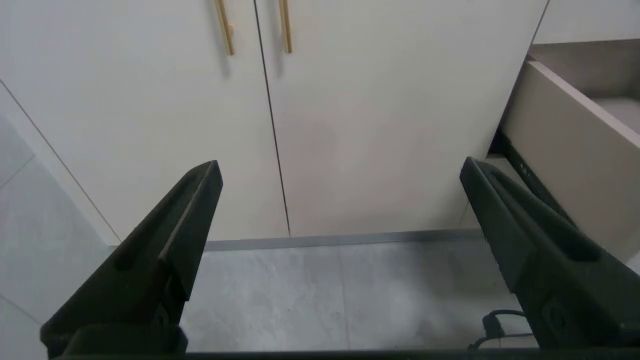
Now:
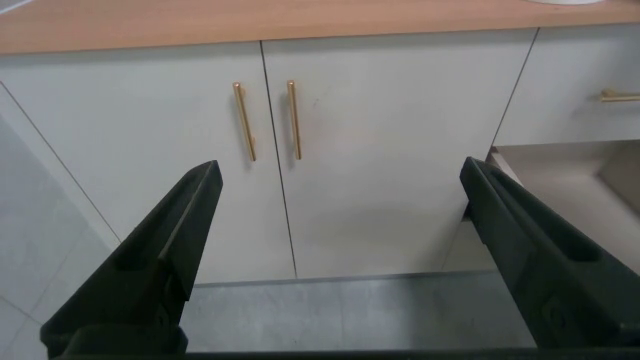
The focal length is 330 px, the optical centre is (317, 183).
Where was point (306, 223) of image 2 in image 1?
[300, 160]
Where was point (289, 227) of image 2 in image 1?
[280, 165]
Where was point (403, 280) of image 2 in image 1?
[413, 243]
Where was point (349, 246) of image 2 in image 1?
[351, 194]
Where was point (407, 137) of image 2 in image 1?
[424, 32]
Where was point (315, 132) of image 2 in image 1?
[309, 20]
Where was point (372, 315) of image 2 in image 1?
[377, 281]
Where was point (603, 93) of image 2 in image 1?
out of view
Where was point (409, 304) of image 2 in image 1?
[420, 269]
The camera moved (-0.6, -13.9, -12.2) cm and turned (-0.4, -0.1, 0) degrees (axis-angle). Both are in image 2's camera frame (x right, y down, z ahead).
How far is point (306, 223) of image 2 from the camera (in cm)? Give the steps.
Same point in image 1: (300, 160)
Lens distortion: small
Corrected for the turn = (300, 160) rotated by (0.4, 0.1, 0) degrees = (301, 158)
Parallax in y = 158 - 223 = -65 px
Pixels from centre = 158 - 183 = -25 px
Depth = (focal length * move down - pixels from centre * move ahead) / parallax = (330 * (-13.9) - (-25) * (-12.2)) / (-65) = (-4587 - 305) / (-65) = -4892 / (-65) = 75.3 cm
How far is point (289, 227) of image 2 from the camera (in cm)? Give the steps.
Same point in image 1: (280, 165)
Lens distortion: small
Corrected for the turn = (280, 165) rotated by (0.4, 0.1, 0) degrees = (281, 163)
Parallax in y = 163 - 227 = -64 px
Pixels from centre = 163 - 183 = -20 px
Depth = (focal length * move down - pixels from centre * move ahead) / parallax = (330 * (-13.9) - (-20) * (-12.2)) / (-64) = (-4587 - 244) / (-64) = -4831 / (-64) = 75.5 cm
